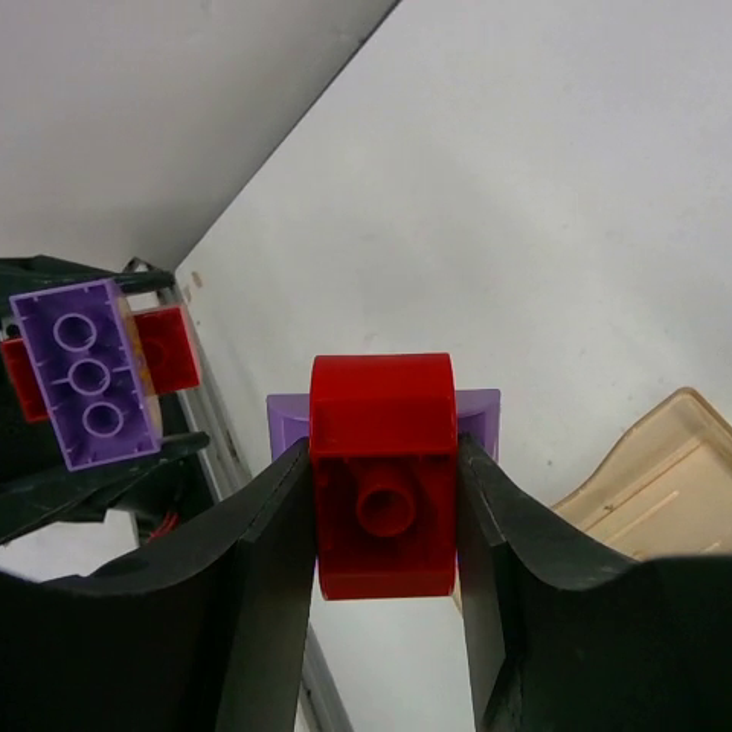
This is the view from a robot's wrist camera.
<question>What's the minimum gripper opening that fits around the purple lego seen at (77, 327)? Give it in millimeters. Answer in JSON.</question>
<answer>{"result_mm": 34}</answer>
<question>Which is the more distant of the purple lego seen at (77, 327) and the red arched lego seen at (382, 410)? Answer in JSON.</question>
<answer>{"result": "purple lego"}</answer>
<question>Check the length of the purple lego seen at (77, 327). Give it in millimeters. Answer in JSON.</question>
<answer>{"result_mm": 62}</answer>
